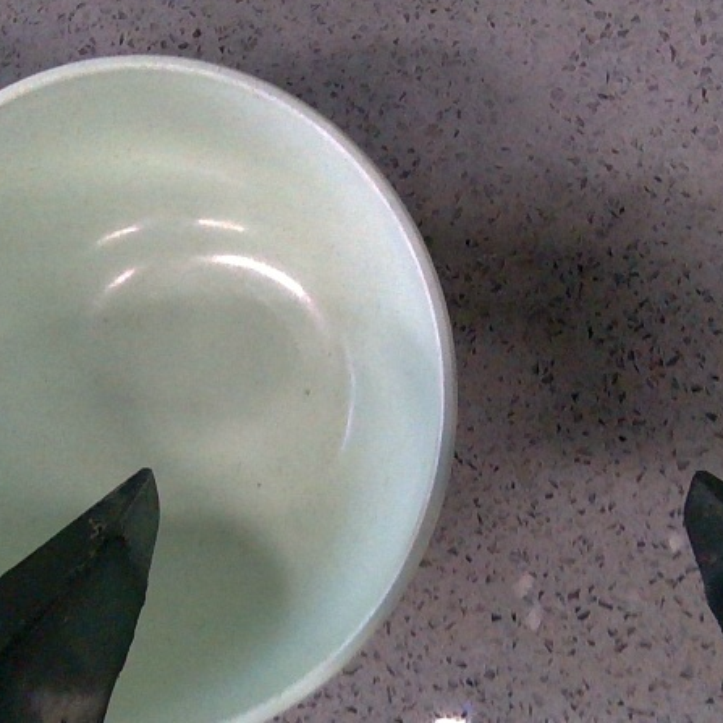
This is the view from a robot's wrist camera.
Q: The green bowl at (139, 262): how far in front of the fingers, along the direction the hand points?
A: 8.8cm
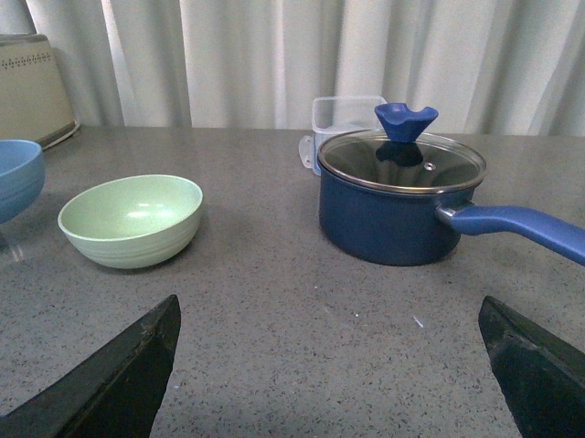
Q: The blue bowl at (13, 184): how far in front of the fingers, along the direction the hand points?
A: 25.6cm
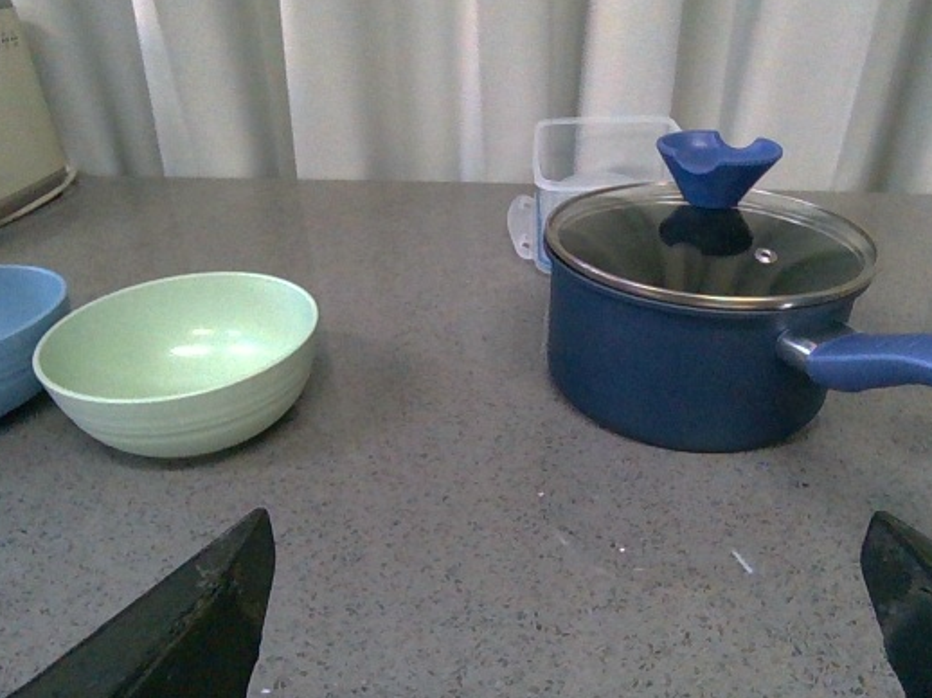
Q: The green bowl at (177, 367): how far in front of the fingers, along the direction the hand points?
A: 28.5cm
